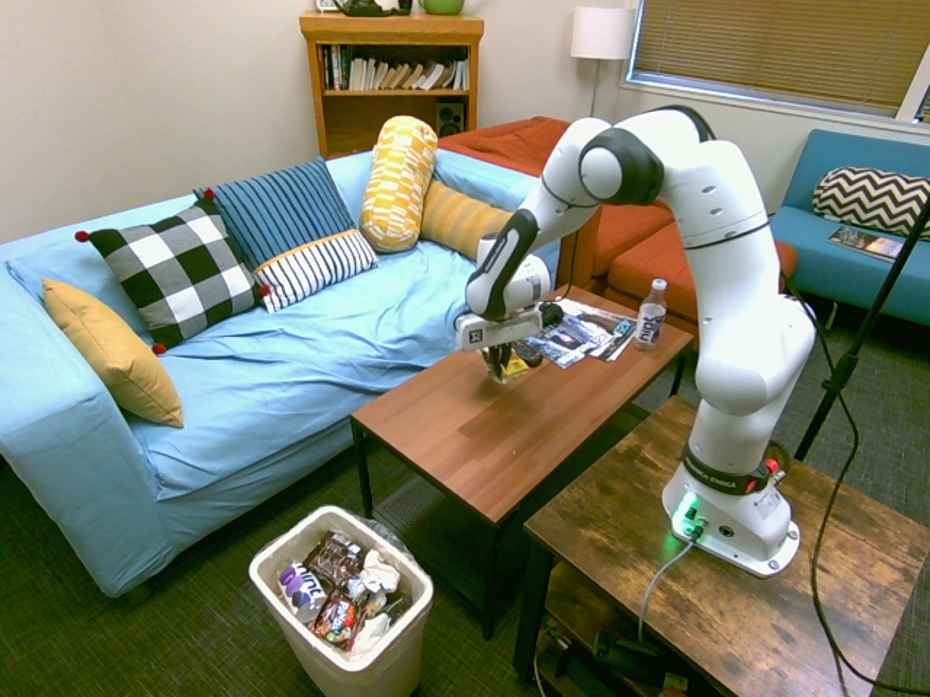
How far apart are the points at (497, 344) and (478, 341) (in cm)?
5.3
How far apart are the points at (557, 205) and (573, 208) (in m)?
0.026
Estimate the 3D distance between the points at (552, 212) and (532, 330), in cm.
40.5
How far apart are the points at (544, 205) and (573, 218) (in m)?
0.052
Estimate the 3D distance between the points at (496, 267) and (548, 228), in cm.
12.7
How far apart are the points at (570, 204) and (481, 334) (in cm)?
41.7
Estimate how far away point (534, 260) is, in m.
1.141
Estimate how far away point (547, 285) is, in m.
1.138
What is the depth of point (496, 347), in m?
1.309
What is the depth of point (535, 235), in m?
0.965
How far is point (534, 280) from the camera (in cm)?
111.9
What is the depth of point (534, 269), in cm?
112.5
